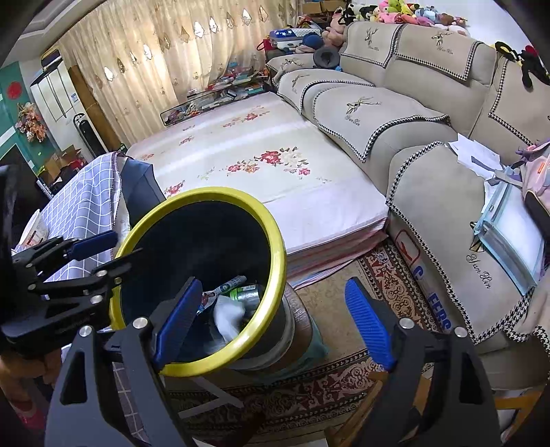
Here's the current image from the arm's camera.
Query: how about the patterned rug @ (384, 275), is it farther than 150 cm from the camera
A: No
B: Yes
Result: A
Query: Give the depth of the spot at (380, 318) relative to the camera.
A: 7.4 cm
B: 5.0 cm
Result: A
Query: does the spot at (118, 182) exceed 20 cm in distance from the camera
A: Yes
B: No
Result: A
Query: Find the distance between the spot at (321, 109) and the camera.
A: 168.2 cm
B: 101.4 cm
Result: B
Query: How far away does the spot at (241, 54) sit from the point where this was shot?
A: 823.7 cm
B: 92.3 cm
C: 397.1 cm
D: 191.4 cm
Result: D
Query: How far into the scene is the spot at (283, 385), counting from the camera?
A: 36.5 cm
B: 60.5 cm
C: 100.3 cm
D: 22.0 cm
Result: B
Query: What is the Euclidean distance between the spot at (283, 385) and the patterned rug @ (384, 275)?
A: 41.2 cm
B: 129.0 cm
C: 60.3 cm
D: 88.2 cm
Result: C
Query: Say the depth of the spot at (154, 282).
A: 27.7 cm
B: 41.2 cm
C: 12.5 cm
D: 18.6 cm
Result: A
